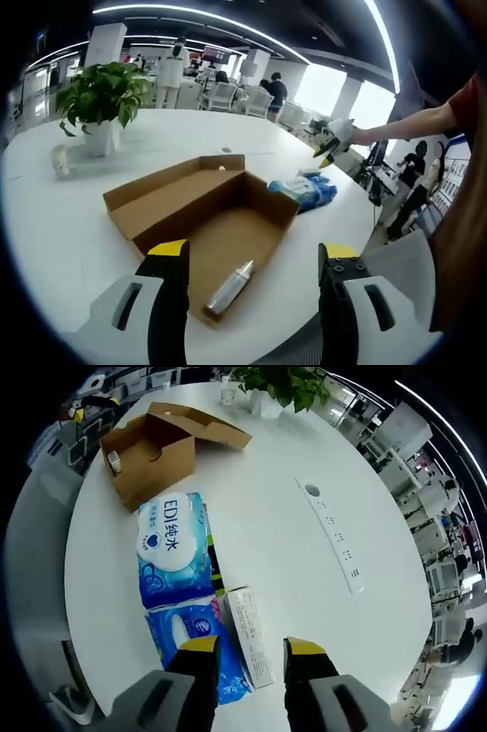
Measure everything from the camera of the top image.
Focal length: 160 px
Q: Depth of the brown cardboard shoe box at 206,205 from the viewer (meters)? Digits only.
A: 0.301
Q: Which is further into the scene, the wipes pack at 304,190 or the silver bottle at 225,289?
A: wipes pack
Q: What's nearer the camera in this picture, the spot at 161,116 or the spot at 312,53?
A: spot at 161,116
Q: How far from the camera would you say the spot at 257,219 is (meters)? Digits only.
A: 0.382
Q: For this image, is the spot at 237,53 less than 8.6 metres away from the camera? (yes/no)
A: Yes.
